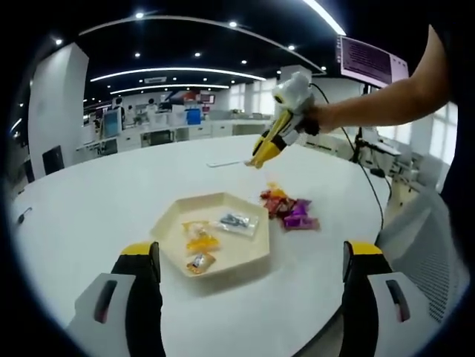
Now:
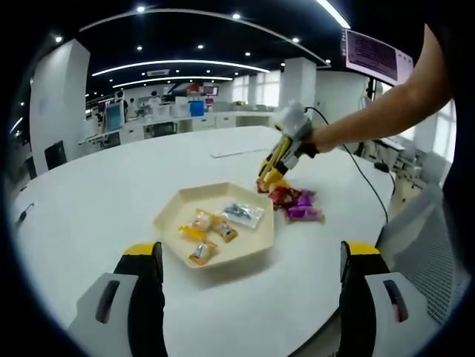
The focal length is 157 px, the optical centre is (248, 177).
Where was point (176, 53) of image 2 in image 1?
[173, 60]
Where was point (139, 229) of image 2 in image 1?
[136, 238]
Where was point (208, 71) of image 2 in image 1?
[204, 79]
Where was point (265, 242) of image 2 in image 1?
[262, 250]
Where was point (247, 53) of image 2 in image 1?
[243, 61]
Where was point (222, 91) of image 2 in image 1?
[218, 100]
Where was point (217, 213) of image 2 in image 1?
[214, 223]
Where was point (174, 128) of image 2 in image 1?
[170, 136]
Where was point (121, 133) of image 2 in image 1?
[118, 140]
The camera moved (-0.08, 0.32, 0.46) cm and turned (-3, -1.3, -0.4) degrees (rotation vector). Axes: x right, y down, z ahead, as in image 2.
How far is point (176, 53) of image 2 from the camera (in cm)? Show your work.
Same point in image 1: (173, 60)
Lens distortion: too large to triangulate
Depth ≈ 337.8 cm
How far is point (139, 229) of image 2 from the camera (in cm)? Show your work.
Same point in image 1: (136, 238)
Lens distortion: too large to triangulate
Depth ≈ 23.7 cm
